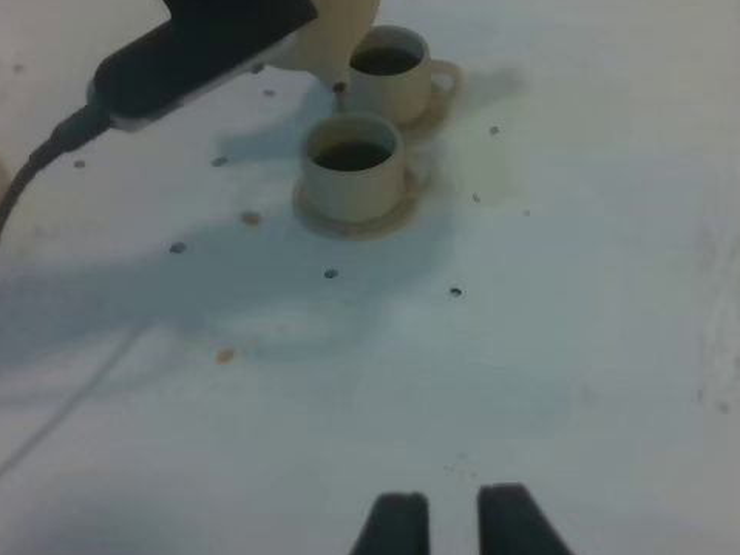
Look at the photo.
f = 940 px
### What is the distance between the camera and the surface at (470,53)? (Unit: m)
0.658 m

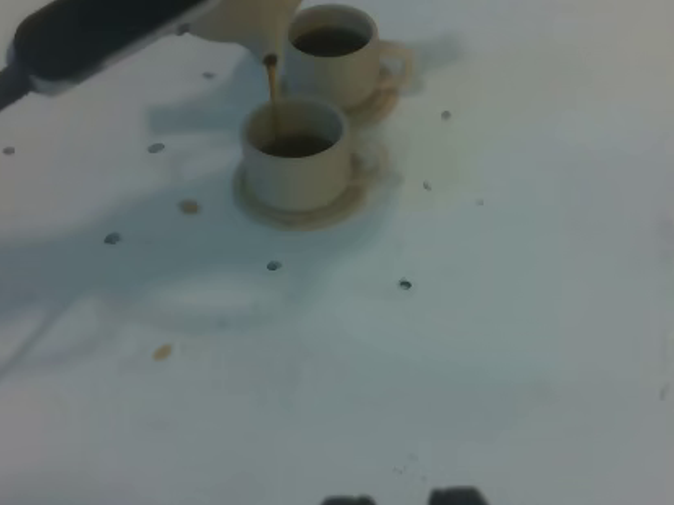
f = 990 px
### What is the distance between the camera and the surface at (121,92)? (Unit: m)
0.620 m

